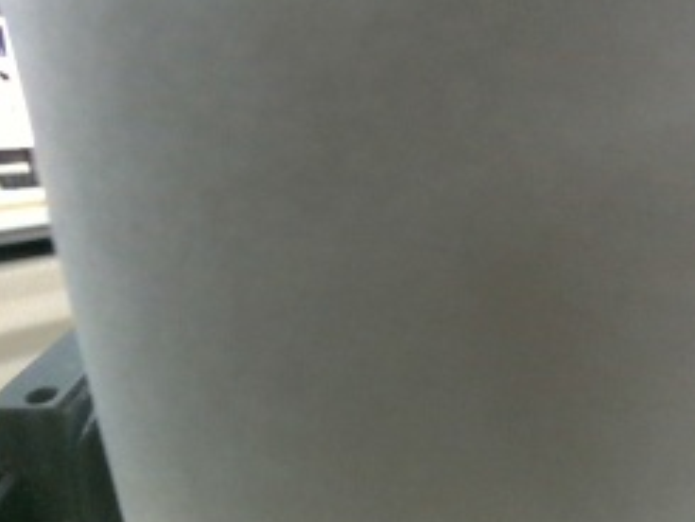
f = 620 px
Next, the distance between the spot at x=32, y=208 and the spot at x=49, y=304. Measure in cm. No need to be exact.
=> approx 27 centimetres
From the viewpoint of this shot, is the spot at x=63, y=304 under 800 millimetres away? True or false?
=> False.
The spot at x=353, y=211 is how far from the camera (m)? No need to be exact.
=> 0.04 metres.
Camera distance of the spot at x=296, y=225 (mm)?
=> Somewhere near 46 millimetres.
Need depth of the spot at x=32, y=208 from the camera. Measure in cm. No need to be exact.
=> Close to 143 centimetres.
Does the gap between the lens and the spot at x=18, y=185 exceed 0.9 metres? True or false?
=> True.
